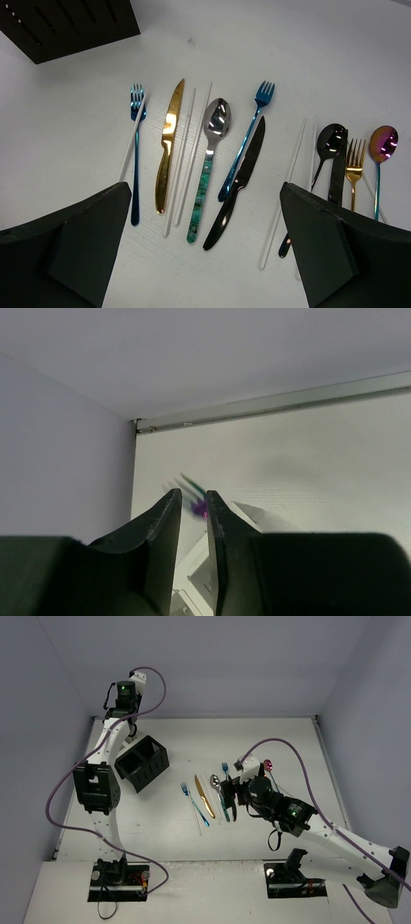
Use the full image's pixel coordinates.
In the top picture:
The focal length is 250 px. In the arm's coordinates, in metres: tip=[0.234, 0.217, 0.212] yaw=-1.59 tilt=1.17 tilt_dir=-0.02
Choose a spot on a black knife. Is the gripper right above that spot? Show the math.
Black knife: pixel (241, 179)
Spot straight below the gripper: (206, 215)
Gap right in the picture ≈ 0.051 m
Gap up in the picture ≈ 0.049 m
Picture right, in the arm's axes = (cos(yaw), sin(yaw)) = (cos(-1.59), sin(-1.59)) = (-0.019, -1.000)
Picture up, in the arm's axes = (-sin(yaw), cos(yaw)) = (1.000, -0.019)
Move = gap right * picture right + gap up * picture up = 0.051 * (-0.019, -1.000) + 0.049 * (1.000, -0.019) = (0.048, -0.052) m
Goal = tip + move = (0.234, 0.217) + (0.048, -0.052) = (0.282, 0.165) m
Length of the move = sqrt(0.048^2 + (-0.052)^2) = 0.071 m
Lined up (within 0.02 m)? 0.071 >= 0.02, so no
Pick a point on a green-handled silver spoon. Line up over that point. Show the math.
Green-handled silver spoon: pixel (206, 173)
Spot straight below the gripper: (206, 215)
Gap right in the picture ≈ 0.001 m
Gap up in the picture ≈ 0.056 m
Picture right, in the arm's axes = (cos(yaw), sin(yaw)) = (cos(-1.59), sin(-1.59)) = (-0.019, -1.000)
Picture up, in the arm's axes = (-sin(yaw), cos(yaw)) = (1.000, -0.019)
Move = gap right * picture right + gap up * picture up = 0.001 * (-0.019, -1.000) + 0.056 * (1.000, -0.019) = (0.056, -0.002) m
Goal = tip + move = (0.234, 0.217) + (0.056, -0.002) = (0.290, 0.215) m
Length of the move = sqrt(0.056^2 + (-0.002)^2) = 0.056 m
Lined up already (within 0.02 m)? 0.056 >= 0.02, so no
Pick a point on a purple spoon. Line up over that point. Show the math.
Purple spoon: pixel (385, 142)
Spot straight below the gripper: (206, 215)
Gap right in the picture ≈ 0.258 m
Gap up in the picture ≈ 0.099 m
Picture right, in the arm's axes = (cos(yaw), sin(yaw)) = (cos(-1.59), sin(-1.59)) = (-0.019, -1.000)
Picture up, in the arm's axes = (-sin(yaw), cos(yaw)) = (1.000, -0.019)
Move = gap right * picture right + gap up * picture up = 0.258 * (-0.019, -1.000) + 0.099 * (1.000, -0.019) = (0.094, -0.260) m
Goal = tip + move = (0.234, 0.217) + (0.094, -0.260) = (0.328, -0.043) m
Length of the move = sqrt(0.094^2 + (-0.260)^2) = 0.276 m
Lined up already (within 0.02 m)? 0.276 >= 0.02, so no
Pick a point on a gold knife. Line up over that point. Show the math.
Gold knife: pixel (167, 147)
Spot straight below the gripper: (206, 215)
Gap right in the picture ≈ -0.058 m
Gap up in the picture ≈ 0.098 m
Picture right, in the arm's axes = (cos(yaw), sin(yaw)) = (cos(-1.59), sin(-1.59)) = (-0.019, -1.000)
Picture up, in the arm's axes = (-sin(yaw), cos(yaw)) = (1.000, -0.019)
Move = gap right * picture right + gap up * picture up = -0.058 * (-0.019, -1.000) + 0.098 * (1.000, -0.019) = (0.099, 0.056) m
Goal = tip + move = (0.234, 0.217) + (0.099, 0.056) = (0.333, 0.273) m
Length of the move = sqrt(0.099^2 + 0.056^2) = 0.114 m
Lined up already (within 0.02 m)? 0.114 >= 0.02, so no
